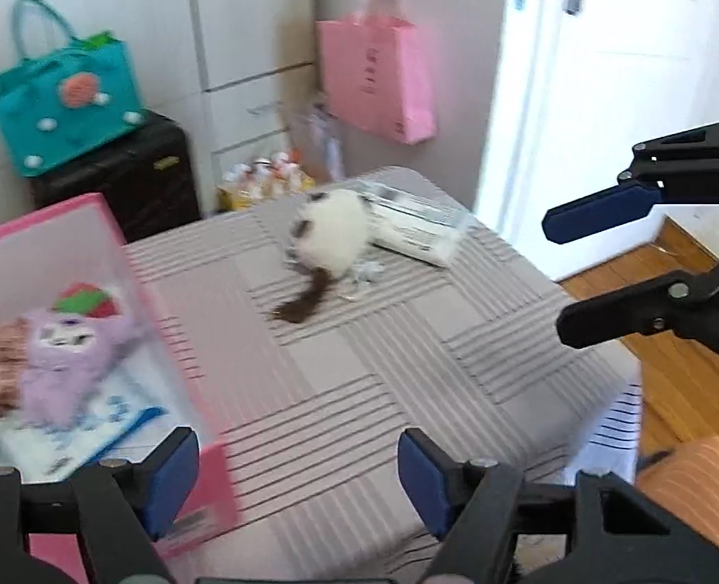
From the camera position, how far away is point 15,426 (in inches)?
13.11

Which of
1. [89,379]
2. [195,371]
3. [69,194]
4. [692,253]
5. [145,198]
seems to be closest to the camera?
[89,379]

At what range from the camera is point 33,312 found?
14.99 inches

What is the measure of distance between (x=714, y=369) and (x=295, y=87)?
4.946 ft

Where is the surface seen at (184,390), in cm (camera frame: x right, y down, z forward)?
(-10.0, 5.7, 28.3)

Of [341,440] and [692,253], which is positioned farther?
[692,253]

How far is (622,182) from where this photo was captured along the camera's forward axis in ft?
0.697

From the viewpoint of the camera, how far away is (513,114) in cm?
99.5

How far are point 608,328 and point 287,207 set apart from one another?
0.463 m

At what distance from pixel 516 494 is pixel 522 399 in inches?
13.32

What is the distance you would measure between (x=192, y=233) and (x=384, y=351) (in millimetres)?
256

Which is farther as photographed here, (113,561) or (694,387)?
(694,387)

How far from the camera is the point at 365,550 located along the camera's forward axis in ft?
1.024

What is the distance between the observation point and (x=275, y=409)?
391mm

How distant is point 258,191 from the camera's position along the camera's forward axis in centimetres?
141.0

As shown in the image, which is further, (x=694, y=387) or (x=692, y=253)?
(x=692, y=253)

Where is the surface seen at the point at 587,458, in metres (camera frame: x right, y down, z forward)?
(0.235, 0.163, 0.471)

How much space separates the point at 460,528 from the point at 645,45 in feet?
4.547

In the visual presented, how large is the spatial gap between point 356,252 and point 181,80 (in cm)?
95.0

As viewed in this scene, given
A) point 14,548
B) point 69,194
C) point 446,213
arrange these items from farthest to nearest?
point 69,194 → point 446,213 → point 14,548

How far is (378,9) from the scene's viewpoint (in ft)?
3.473

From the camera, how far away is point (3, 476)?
0.078 meters

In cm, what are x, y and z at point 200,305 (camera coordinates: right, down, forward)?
(-14.8, 1.2, 46.7)
